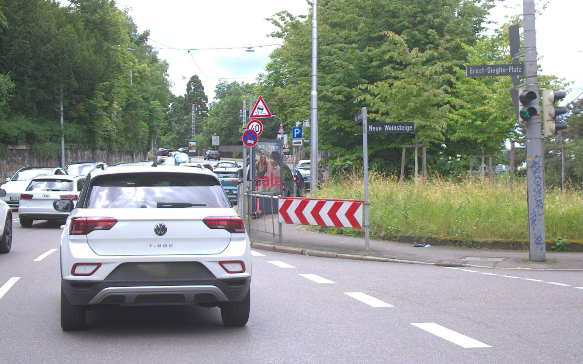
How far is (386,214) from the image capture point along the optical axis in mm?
22789

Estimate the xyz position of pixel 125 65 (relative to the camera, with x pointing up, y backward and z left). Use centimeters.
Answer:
(782, -7261, 1143)

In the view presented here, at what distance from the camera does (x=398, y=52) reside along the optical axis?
36631 millimetres

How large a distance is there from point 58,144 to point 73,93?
3214 mm

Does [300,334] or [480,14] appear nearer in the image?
[300,334]

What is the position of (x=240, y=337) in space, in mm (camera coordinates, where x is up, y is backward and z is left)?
(-1453, -9536, 446)

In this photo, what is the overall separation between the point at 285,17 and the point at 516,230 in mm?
23405

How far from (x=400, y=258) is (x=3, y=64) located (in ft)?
133

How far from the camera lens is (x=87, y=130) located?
6568cm

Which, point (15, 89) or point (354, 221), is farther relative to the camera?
point (15, 89)

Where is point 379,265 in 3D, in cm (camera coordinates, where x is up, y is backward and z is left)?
(-152, -1816, -157)

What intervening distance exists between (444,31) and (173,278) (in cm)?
2887

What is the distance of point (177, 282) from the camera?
28.9 ft

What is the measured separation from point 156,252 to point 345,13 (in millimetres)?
30879

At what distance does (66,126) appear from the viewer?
60.6m

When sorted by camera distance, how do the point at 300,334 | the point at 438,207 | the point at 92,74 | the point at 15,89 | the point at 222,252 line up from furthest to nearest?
the point at 92,74
the point at 15,89
the point at 438,207
the point at 300,334
the point at 222,252

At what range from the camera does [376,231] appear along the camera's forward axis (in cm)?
2260

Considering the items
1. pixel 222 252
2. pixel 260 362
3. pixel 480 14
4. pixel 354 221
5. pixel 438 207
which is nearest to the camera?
pixel 260 362

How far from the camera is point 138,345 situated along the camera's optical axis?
351 inches

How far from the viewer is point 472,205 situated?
21.9m

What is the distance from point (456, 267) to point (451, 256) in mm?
1354

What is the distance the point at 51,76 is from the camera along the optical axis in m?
57.5
